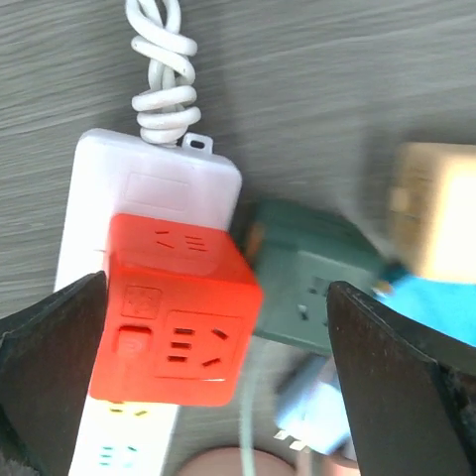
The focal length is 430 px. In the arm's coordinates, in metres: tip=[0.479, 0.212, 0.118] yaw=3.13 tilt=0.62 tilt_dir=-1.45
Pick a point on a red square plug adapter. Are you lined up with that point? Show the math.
Red square plug adapter: at (185, 295)
Going straight down, the gripper lands at: (218, 279)
Gap right in the image ≈ -0.011 m
Gap up in the image ≈ -0.004 m
Image right, in the arm's axes = (cos(yaw), sin(yaw)) = (cos(3.13), sin(3.13)) = (-1.000, 0.012)
Image up, in the arm's axes = (-sin(yaw), cos(yaw)) = (-0.012, -1.000)
Move = gap right × image right + gap up × image up = -0.011 × (-1.000, 0.012) + (-0.004) × (-0.012, -1.000) = (0.011, 0.004) m
Goal = tip + move = (0.479, 0.212) + (0.011, 0.004) = (0.490, 0.216) m
Distance to move = √(0.011² + 0.004²) = 0.012 m
Lined up (within 0.02 m)? 0.012 < 0.02, so yes
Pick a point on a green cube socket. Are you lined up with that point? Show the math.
Green cube socket: at (307, 248)
Going straight down, the gripper lands at: (218, 279)
Gap right in the image ≈ 0.036 m
Gap up in the image ≈ 0.002 m
Image right, in the arm's axes = (cos(yaw), sin(yaw)) = (cos(3.13), sin(3.13)) = (-1.000, 0.012)
Image up, in the arm's axes = (-sin(yaw), cos(yaw)) = (-0.012, -1.000)
Move = gap right × image right + gap up × image up = 0.036 × (-1.000, 0.012) + 0.002 × (-0.012, -1.000) = (-0.036, -0.002) m
Goal = tip + move = (0.479, 0.212) + (-0.036, -0.002) = (0.443, 0.210) m
Distance to move = √((-0.036)² + (-0.002)²) = 0.036 m
Lined up (within 0.02 m)? 0.036 ≥ 0.02, so no
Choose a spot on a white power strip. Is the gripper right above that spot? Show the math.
White power strip: at (171, 183)
Going straight down, the gripper lands at: (218, 279)
Gap right in the image ≈ -0.025 m
Gap up in the image ≈ 0.030 m
Image right, in the arm's axes = (cos(yaw), sin(yaw)) = (cos(3.13), sin(3.13)) = (-1.000, 0.012)
Image up, in the arm's axes = (-sin(yaw), cos(yaw)) = (-0.012, -1.000)
Move = gap right × image right + gap up × image up = -0.025 × (-1.000, 0.012) + 0.030 × (-0.012, -1.000) = (0.025, -0.030) m
Goal = tip + move = (0.479, 0.212) + (0.025, -0.030) = (0.504, 0.182) m
Distance to move = √(0.025² + (-0.030)²) = 0.039 m
Lined up (within 0.02 m)? 0.039 ≥ 0.02, so no
